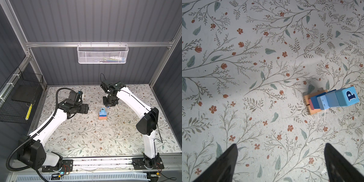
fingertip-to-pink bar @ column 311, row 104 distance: 20.2 centimetres.
